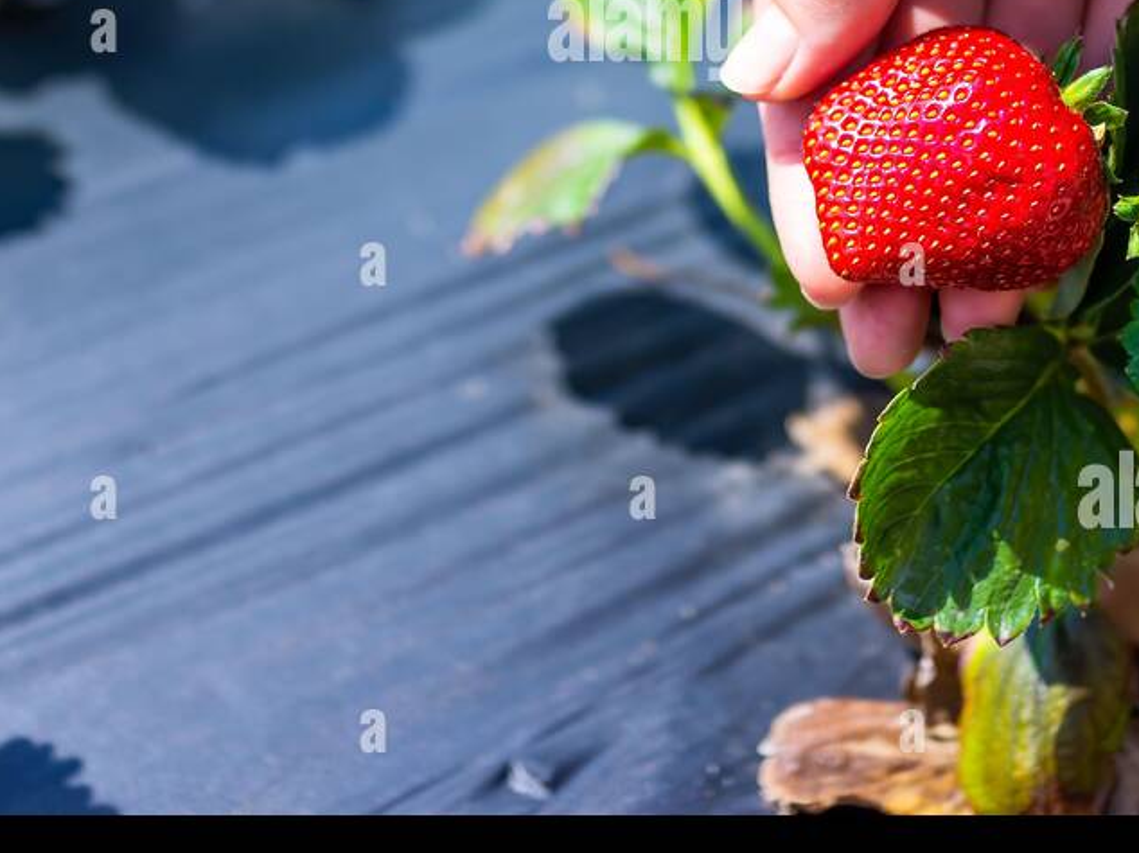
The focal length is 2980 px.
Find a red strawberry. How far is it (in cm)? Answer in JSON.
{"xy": [954, 167], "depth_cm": 45.2}
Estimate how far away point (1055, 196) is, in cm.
44.9
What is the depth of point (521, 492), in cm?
57.4
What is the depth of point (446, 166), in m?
0.66
